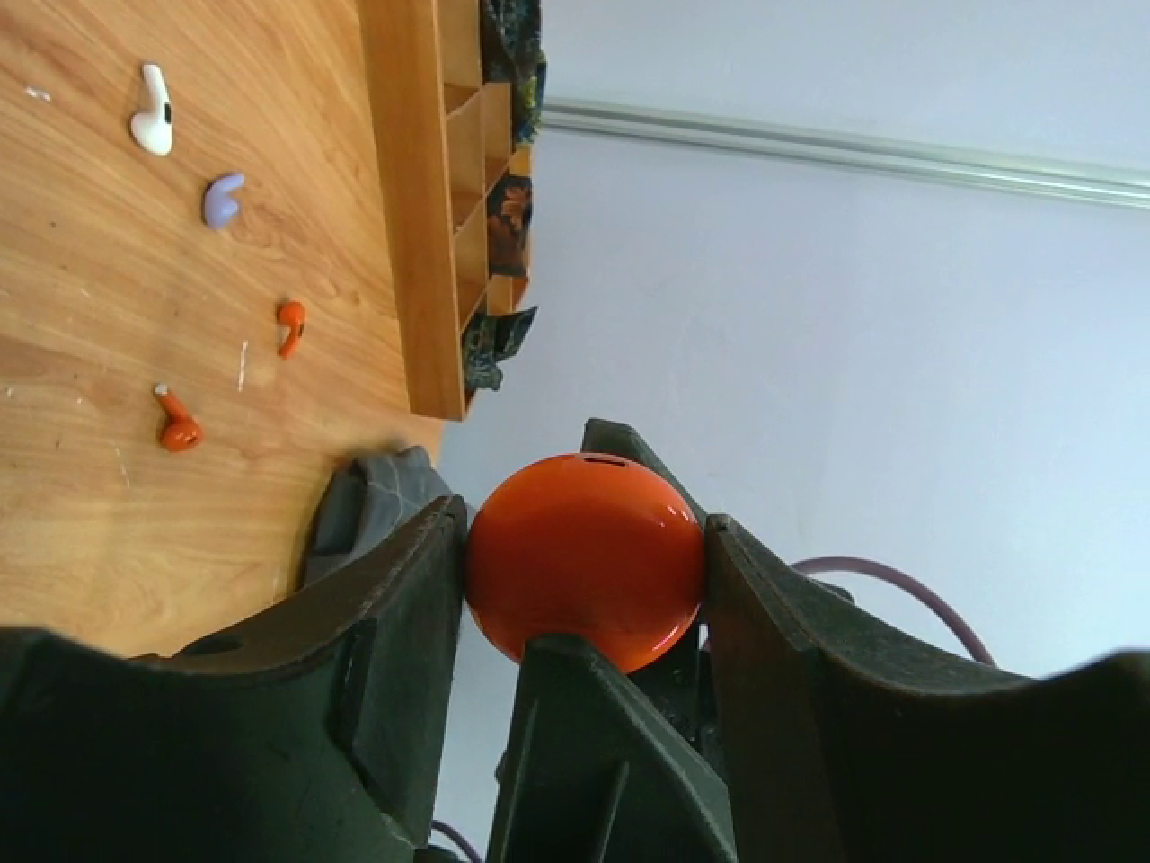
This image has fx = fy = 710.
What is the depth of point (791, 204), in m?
0.84
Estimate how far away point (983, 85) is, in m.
0.72
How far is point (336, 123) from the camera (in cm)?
42.0
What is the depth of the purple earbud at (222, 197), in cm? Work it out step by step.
Physical size: about 2.7 cm
Opposite edges: (216, 229), (227, 174)
Size in the image = sqrt((227 - 216)^2 + (229 - 174)^2) = 56 px
Distance = focal length * physical size / size in the image = 710 * 2.7 / 56 = 34.2 cm
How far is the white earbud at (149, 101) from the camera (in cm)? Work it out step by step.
Physical size: about 3.3 cm
Opposite edges: (147, 63), (153, 153)
Size in the image = sqrt((153 - 147)^2 + (153 - 63)^2) = 90 px
Distance = focal length * physical size / size in the image = 710 * 3.3 / 90 = 26.0 cm
